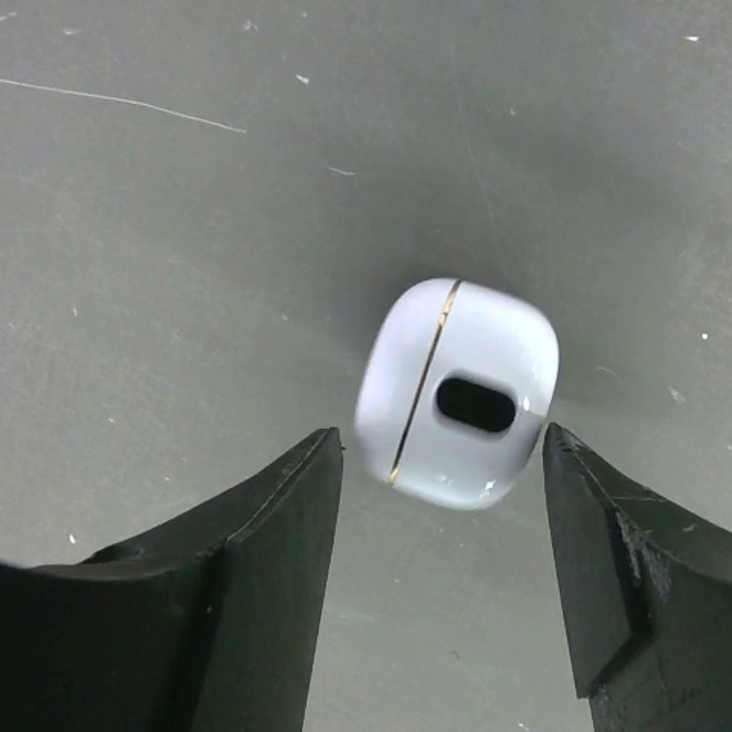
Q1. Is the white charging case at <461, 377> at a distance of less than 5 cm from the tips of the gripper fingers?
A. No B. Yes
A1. B. Yes

